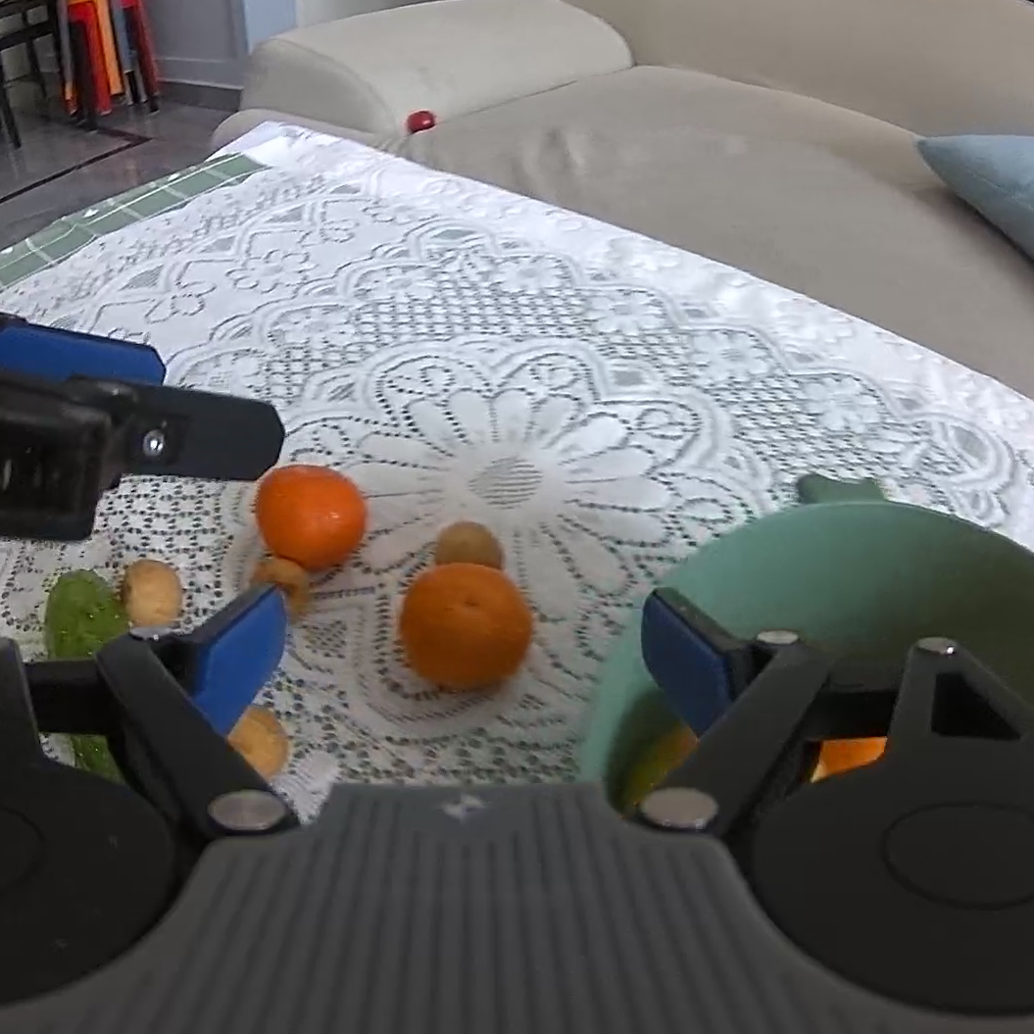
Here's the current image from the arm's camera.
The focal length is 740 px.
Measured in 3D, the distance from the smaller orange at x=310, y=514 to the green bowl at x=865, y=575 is 205 millimeters.
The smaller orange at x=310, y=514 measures 46 millimeters across.
